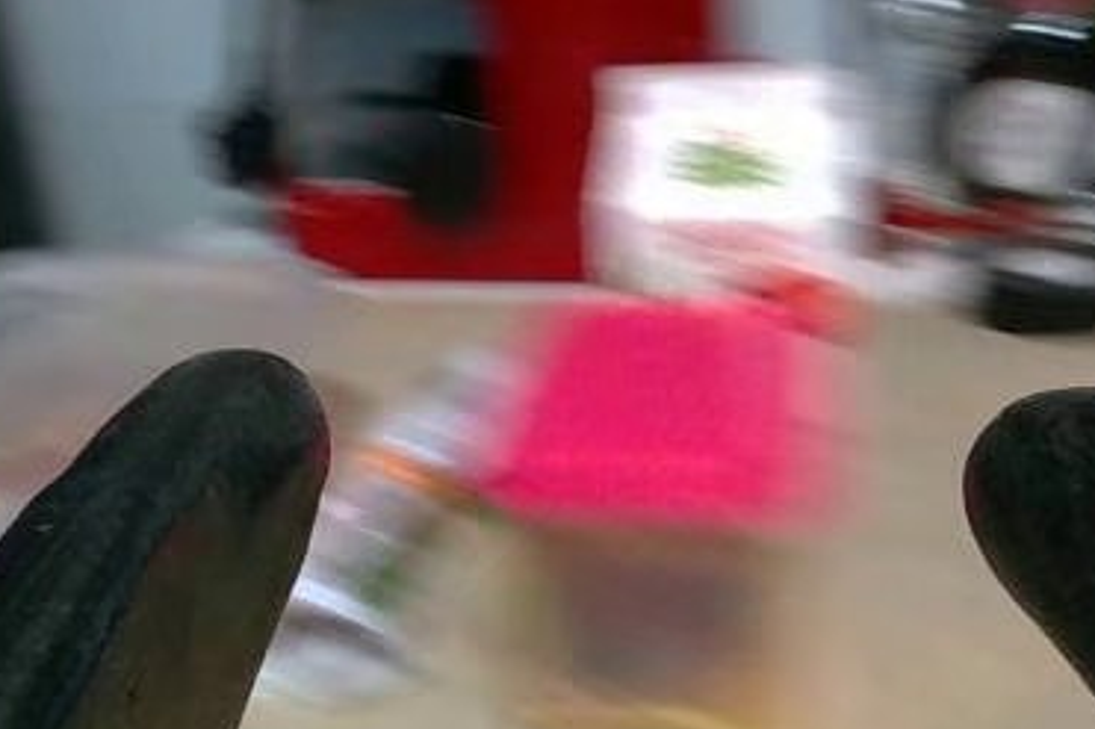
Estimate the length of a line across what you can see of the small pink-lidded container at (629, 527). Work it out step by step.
True size ≈ 4.7 cm
Opposite edges: (515, 522), (783, 535)
Size in pixels = sqrt((783 - 515)^2 + (535 - 522)^2) = 268 px
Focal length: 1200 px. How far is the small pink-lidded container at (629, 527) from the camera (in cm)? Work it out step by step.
Depth = focal length * true size / size in pixels = 1200 * 4.7 / 268 = 21.0 cm
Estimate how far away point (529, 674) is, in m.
0.23
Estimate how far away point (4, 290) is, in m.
0.37
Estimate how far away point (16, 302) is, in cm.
36.4
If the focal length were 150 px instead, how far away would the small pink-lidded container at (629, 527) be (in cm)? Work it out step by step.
Depth = focal length * true size / size in pixels = 150 * 4.7 / 268 = 2.6 cm
